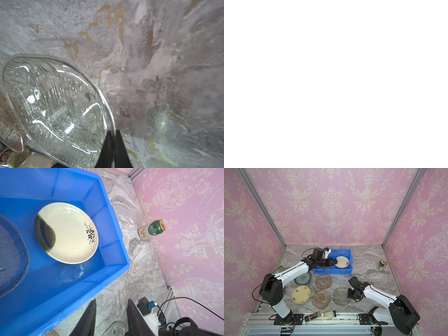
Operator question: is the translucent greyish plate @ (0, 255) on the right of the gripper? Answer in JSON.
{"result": false}
